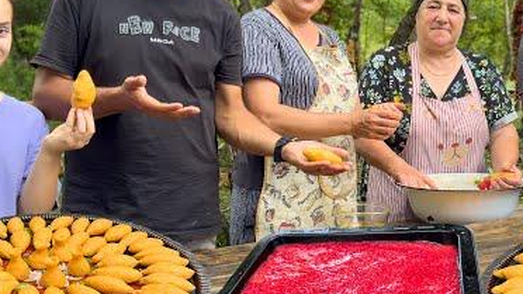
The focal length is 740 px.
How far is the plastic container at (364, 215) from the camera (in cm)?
326.4
